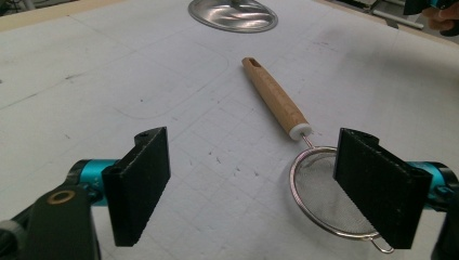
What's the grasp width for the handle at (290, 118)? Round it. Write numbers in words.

two centimetres

